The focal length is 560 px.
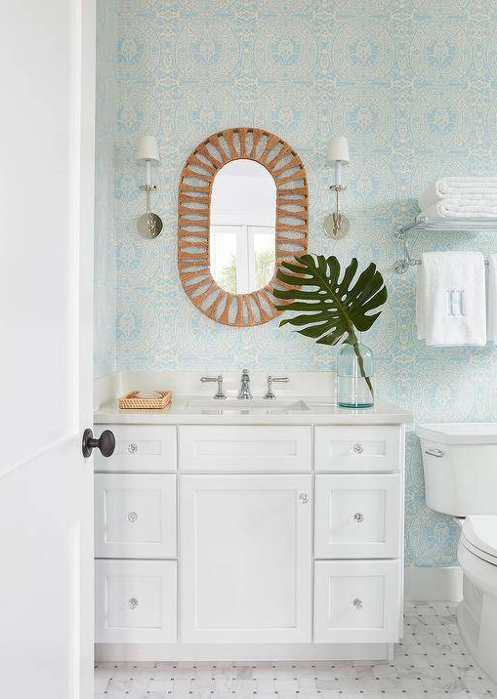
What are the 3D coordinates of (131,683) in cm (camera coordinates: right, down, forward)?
(-39, 111, 185)

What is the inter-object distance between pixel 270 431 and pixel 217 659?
2.75ft

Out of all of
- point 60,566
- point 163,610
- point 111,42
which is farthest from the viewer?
point 111,42

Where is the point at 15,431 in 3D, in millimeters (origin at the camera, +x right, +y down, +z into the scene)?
(-337, 119, 804)

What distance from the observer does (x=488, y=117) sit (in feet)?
7.99

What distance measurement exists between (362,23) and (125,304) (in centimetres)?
158

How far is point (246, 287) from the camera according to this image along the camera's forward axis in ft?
7.94

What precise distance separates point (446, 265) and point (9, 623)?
1.99 meters

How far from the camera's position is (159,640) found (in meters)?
1.91

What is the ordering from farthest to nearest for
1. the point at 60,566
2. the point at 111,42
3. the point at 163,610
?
the point at 111,42 > the point at 163,610 > the point at 60,566

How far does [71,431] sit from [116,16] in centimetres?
205

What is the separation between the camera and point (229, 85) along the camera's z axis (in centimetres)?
240

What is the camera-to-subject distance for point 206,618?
6.28 feet

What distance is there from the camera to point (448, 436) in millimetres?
2177

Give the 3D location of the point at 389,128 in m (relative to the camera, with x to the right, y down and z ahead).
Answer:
(0.61, -0.96, 2.43)

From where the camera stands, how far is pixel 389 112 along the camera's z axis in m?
2.43

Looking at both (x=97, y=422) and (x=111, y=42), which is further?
(x=111, y=42)

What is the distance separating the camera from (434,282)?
88.2 inches

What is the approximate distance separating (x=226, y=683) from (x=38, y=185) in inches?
66.9

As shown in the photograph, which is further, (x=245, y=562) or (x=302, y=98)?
(x=302, y=98)

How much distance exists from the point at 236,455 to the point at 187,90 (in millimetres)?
1566

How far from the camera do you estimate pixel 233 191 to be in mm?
2419
